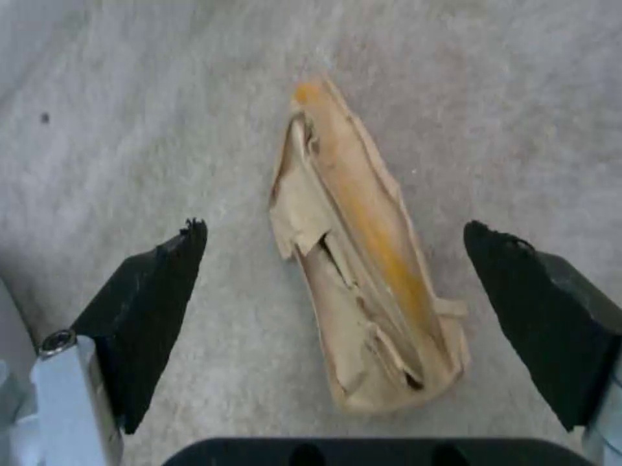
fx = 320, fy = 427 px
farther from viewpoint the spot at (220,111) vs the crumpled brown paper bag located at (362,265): the spot at (220,111)
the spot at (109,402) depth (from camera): 7.2 cm
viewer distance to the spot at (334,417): 21.1 cm
